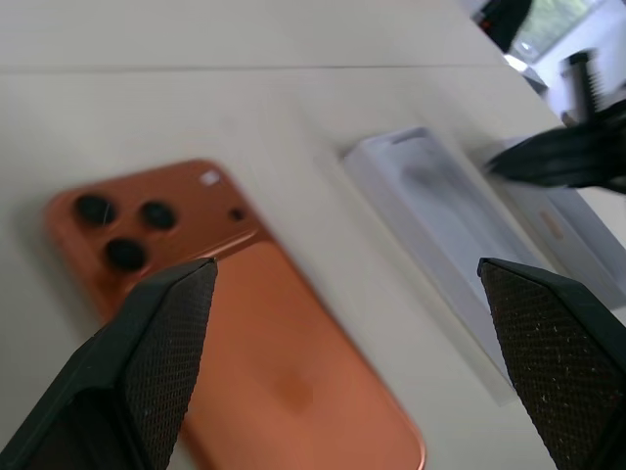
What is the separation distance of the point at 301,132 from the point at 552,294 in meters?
0.207

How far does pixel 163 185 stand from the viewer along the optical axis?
0.556ft

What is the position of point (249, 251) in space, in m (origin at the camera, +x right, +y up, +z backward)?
(-0.029, -0.007, -0.175)

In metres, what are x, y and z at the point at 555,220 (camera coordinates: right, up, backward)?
(0.227, 0.015, -0.360)

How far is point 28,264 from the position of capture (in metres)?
0.130

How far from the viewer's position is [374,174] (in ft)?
0.837

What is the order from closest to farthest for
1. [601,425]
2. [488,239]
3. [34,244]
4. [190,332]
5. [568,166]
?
[601,425] → [190,332] → [34,244] → [568,166] → [488,239]

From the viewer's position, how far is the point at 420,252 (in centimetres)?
24.9

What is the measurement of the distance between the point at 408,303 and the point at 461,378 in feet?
0.164

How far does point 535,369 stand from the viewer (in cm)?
7.6

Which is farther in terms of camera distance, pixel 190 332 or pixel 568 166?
pixel 568 166

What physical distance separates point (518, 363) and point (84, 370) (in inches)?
3.26

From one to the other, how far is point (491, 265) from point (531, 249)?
0.284 metres

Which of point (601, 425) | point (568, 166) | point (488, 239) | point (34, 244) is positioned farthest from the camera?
point (488, 239)

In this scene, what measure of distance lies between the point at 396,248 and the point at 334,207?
0.160 feet

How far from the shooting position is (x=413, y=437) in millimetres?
172

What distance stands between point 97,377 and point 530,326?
3.10 inches

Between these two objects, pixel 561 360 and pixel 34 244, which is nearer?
pixel 561 360

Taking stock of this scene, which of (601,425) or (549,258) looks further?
(549,258)

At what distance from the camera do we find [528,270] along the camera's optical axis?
3.31 inches

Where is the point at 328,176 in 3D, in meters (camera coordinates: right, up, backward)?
(0.009, 0.038, -0.245)

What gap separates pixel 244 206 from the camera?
18.7 cm

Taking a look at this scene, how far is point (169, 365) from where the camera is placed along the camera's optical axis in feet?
0.232
